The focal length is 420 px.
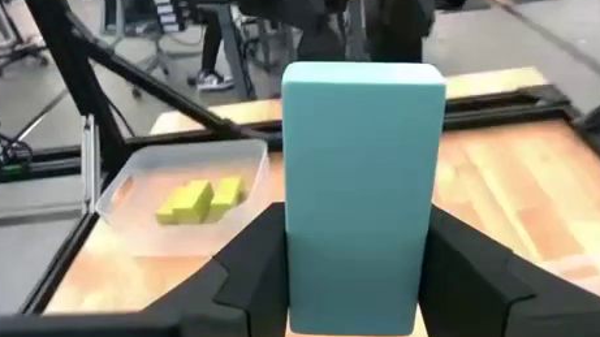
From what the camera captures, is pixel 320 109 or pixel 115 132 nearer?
pixel 320 109

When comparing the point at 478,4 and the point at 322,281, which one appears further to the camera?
the point at 478,4

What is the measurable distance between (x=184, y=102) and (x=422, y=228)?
601mm

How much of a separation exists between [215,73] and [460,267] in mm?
2626

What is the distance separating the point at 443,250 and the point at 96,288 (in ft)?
1.715

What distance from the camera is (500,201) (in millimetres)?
518

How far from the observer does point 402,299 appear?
0.096 meters

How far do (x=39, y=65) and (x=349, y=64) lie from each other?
4392 millimetres

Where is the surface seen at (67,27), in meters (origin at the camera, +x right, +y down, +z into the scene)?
(-0.322, -0.194, 0.573)

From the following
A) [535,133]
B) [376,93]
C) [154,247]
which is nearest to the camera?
[376,93]

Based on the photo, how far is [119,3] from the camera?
2139 mm

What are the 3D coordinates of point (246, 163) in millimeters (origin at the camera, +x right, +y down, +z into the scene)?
(-74, -8, 586)

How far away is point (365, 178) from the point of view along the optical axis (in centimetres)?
8.5

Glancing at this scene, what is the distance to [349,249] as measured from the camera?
0.302 ft

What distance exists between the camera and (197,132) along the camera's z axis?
72.6cm

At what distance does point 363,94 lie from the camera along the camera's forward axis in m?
0.078

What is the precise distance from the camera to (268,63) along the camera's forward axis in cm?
254.8

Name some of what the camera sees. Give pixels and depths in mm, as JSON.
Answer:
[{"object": "teal block", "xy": [362, 178], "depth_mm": 85}]
